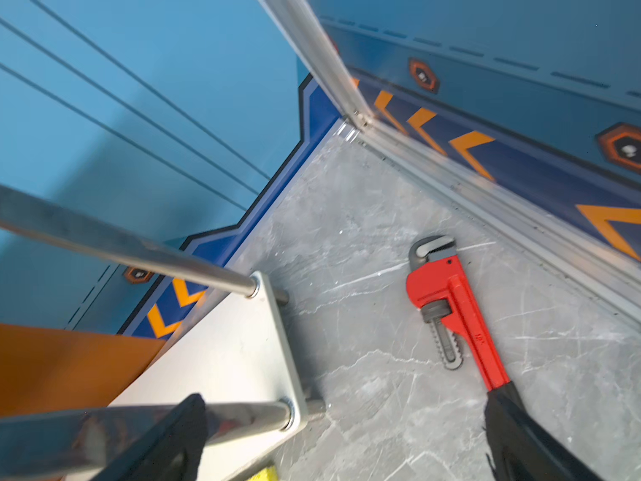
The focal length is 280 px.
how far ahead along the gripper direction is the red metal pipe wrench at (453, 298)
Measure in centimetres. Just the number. 19
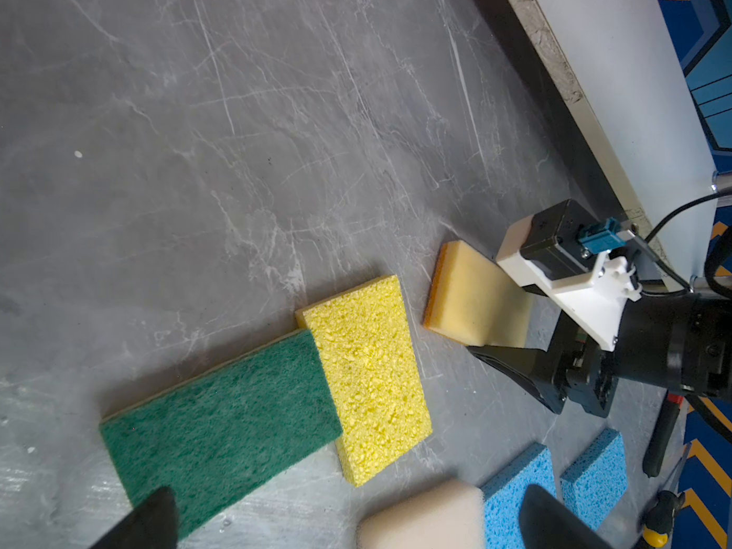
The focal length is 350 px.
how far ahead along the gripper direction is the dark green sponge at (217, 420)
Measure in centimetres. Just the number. 8
